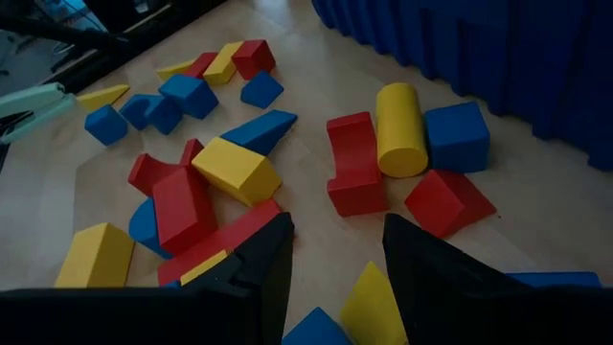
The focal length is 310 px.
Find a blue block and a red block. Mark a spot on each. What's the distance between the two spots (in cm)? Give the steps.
Blue block: at (458, 133), depth ≈ 17.1 cm
Red block: at (445, 202), depth ≈ 16.3 cm
Difference across the image ≈ 3.9 cm
Depth difference = 17.1 − 16.3 = 0.8 cm
Total distance = √(difference across the image² + depth difference²) = √(3.9² + 0.8²) = 4.0 cm
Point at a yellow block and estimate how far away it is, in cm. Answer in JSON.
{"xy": [400, 143], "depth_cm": 18.1}
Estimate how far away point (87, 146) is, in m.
0.38
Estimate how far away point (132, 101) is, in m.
0.34
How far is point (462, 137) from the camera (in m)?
0.17
